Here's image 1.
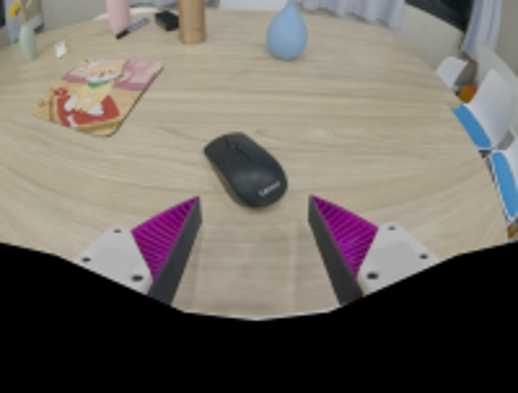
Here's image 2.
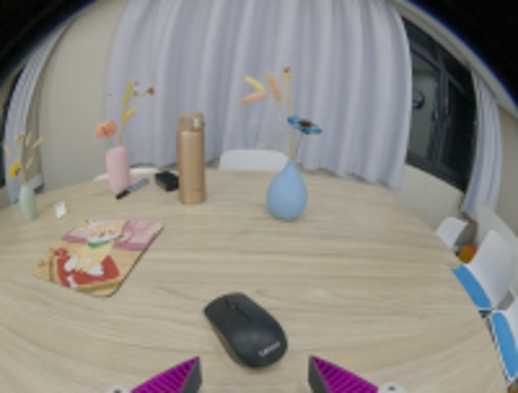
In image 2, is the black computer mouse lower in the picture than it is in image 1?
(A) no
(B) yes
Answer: (B)
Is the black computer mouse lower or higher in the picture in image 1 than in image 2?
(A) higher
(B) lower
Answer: (A)
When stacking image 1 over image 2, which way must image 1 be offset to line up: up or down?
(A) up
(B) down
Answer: (B)
